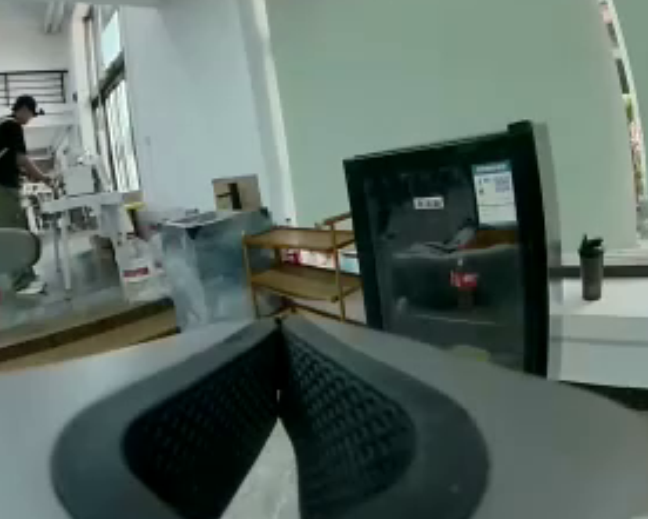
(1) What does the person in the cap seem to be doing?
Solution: Working at a table
(2) Which one is farther, camera-wise: the fridge located at (456, 247) or the surface at (167, 48)?
Solution: surface at (167, 48)
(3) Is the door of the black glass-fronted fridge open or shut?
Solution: The fridge door is shut.
(4) What is the Euclidean distance between the surface at (167, 48) and the fridge located at (456, 247) (m)?
Solution: 3.15
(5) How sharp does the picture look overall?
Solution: Soft and slightly blurry
